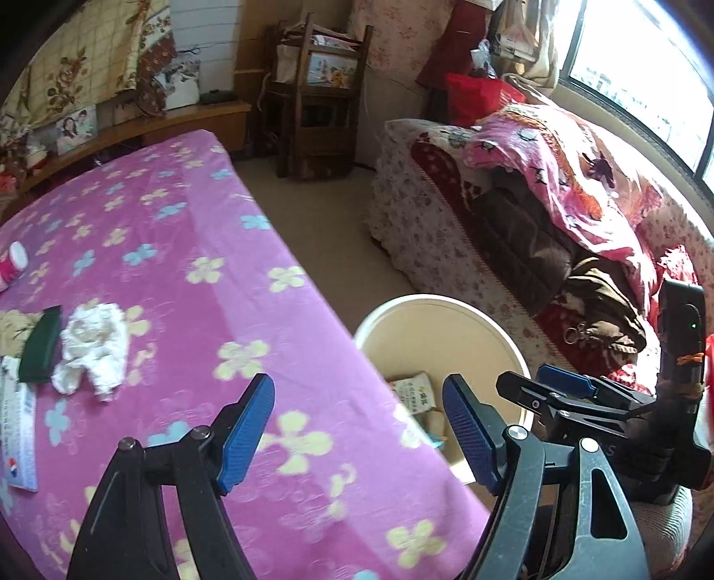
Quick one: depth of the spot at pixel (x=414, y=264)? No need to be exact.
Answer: Maybe 34 in.
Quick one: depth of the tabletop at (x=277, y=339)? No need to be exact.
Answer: Maybe 8 in.
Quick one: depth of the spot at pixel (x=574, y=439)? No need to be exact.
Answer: Maybe 4 in.
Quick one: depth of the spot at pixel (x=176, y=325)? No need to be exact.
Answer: Maybe 8 in.
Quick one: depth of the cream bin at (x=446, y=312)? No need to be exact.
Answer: Maybe 16 in.
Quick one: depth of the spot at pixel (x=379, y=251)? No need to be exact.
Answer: Maybe 40 in.
